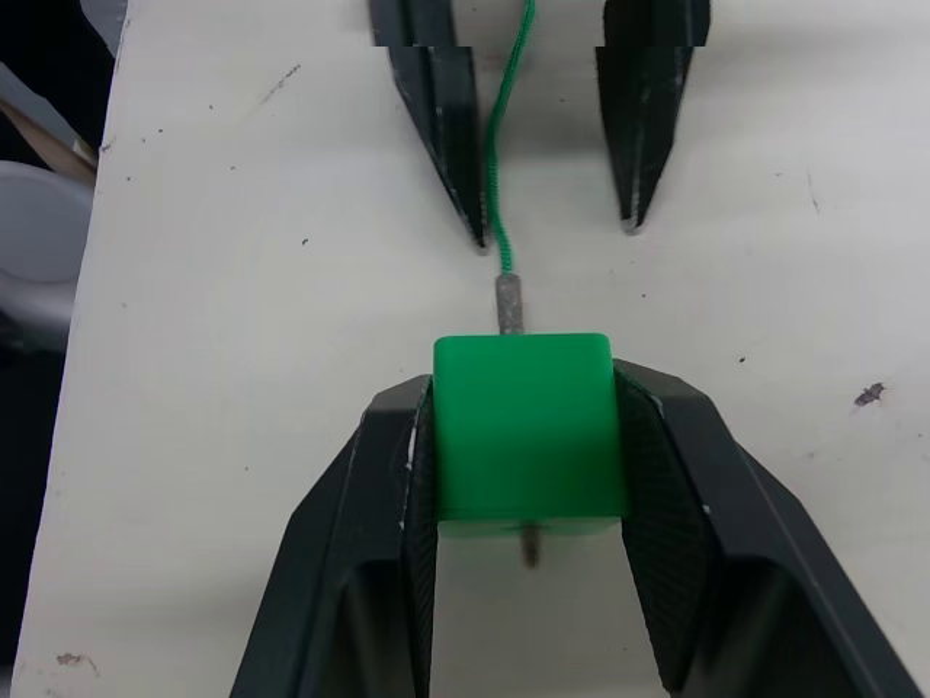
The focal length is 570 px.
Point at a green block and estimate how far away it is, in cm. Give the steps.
Position in the image: (525, 403)
Endpoints: (526, 335), (533, 521)
Size in pixels = √((533 - 526)² + (521 - 335)²) = 186 px
Physical size ≈ 2.7 cm
Distance = focal length × physical size / size in pixels = 570 × 2.7 / 186 = 8.3 cm
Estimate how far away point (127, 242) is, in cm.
12.9
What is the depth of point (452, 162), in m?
0.114
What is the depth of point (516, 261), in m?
0.124
